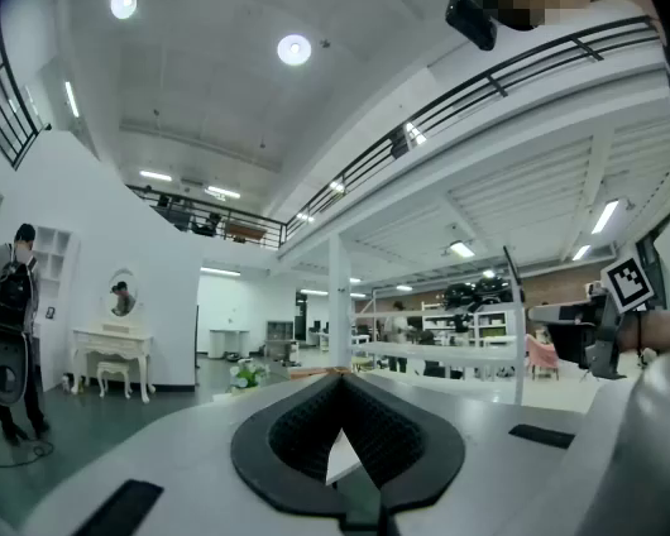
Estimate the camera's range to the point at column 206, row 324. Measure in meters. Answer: 4.26 meters
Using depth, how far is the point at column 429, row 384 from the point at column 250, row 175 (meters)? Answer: 7.63 meters
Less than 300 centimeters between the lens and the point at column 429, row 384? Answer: yes
